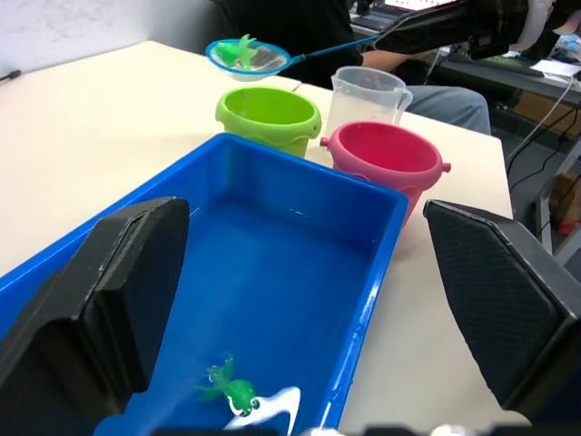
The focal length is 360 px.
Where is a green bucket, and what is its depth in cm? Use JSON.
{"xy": [277, 126], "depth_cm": 37.7}
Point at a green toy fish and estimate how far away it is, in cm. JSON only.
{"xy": [239, 392], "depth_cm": 22.1}
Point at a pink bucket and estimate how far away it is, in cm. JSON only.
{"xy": [382, 153], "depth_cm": 40.9}
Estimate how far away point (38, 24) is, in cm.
60.9
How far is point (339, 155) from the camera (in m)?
0.351
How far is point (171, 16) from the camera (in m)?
0.842
